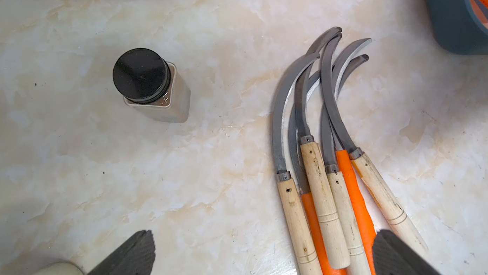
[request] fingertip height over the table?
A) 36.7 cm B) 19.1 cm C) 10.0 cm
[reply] B) 19.1 cm
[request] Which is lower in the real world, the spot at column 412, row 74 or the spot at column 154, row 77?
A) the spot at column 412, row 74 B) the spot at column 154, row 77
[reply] A) the spot at column 412, row 74
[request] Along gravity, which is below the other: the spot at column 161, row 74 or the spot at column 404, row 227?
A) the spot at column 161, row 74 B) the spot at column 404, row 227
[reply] B) the spot at column 404, row 227
